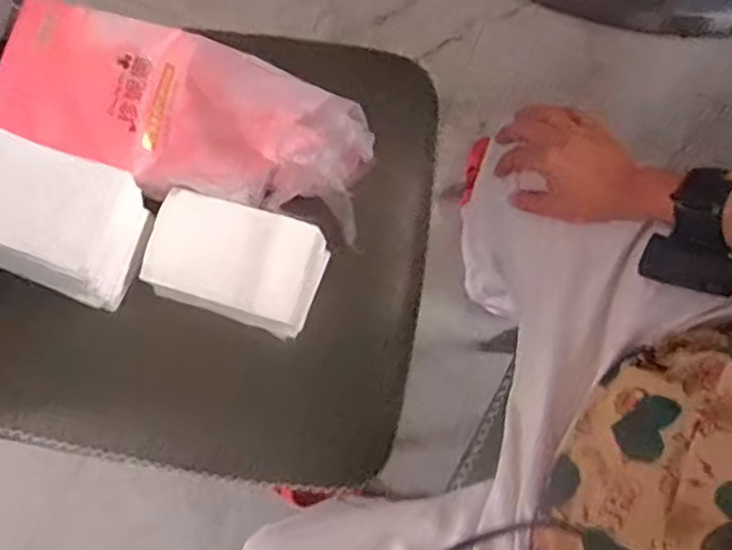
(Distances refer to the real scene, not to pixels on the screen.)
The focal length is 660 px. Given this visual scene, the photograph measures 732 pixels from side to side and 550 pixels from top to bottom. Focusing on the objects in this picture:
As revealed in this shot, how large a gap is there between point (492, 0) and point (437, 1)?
105mm

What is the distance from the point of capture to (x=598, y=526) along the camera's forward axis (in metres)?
0.408

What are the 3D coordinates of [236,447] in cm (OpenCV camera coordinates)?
(-13.2, 17.5, 67.2)

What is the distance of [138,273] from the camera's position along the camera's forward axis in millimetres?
584

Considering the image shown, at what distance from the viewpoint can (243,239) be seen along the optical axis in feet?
1.910

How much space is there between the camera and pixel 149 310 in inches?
26.66

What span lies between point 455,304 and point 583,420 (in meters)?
0.608

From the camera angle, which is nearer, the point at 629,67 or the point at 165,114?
the point at 165,114

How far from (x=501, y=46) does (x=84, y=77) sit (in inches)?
34.19

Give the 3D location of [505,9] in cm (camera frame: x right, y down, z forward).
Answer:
(26.8, -51.1, 126.9)

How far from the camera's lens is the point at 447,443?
1044 mm

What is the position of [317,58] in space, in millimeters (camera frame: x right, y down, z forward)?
(-50, -225, 686)

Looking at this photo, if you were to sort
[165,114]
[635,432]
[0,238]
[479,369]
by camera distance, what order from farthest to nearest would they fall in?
[479,369] → [165,114] → [0,238] → [635,432]

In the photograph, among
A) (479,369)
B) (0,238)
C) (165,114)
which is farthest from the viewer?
(479,369)

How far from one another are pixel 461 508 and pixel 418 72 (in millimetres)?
436

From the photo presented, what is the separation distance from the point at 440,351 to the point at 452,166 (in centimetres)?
38.4

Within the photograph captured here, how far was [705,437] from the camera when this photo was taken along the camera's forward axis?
0.350 m

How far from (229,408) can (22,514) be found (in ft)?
2.306

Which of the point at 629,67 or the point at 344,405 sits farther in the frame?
the point at 629,67

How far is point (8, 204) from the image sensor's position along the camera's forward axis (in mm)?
521

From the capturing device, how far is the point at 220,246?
584 mm

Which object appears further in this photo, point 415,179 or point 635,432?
point 415,179

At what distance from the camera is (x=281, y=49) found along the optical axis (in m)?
0.682
